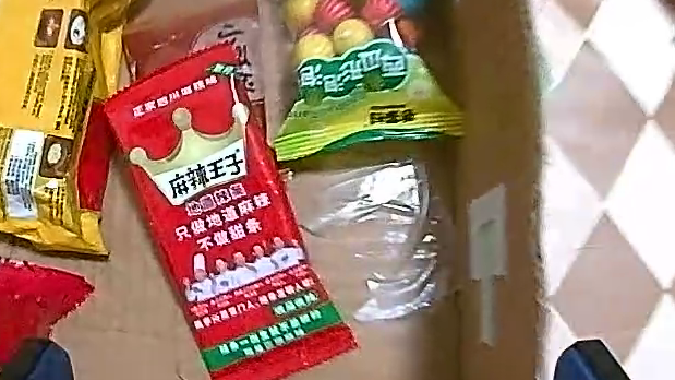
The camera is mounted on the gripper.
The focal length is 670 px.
1. For a vector drawn from the long red packet at pixel 229,209 to the yellow-black pack in image coordinates, does its horizontal component point left or right?
Left
2. Were the yellow-black pack exchanged with an item placed at the very middle of the picture, in which direction, left or right, would the yellow-black pack be carried?
Right
3. With pixel x increasing to the right, is the image centre's x minus the long red packet at pixel 229,209's x-coordinate negative or positive?
Positive
